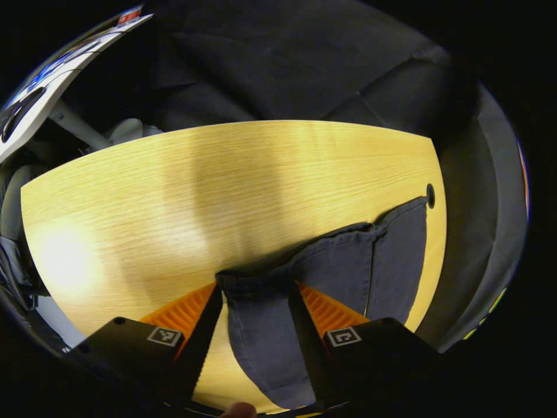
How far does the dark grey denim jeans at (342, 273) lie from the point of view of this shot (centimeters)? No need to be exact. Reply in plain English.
The z-distance from the camera to the dark grey denim jeans at (342, 273) is 17 centimeters.
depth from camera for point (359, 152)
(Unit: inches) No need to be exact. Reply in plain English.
The z-distance from the camera to point (359, 152) is 7 inches.
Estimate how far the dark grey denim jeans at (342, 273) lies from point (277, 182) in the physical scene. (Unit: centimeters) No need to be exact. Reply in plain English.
Measured in 3D, the distance from point (277, 182) to the dark grey denim jeans at (342, 273) is 12 centimeters.
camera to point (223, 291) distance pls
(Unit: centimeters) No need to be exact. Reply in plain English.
From where the picture was taken, point (223, 291) is about 12 centimeters away.
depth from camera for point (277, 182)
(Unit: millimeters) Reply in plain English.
Point (277, 182) appears at a camera distance of 144 millimeters.
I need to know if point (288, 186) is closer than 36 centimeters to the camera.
yes
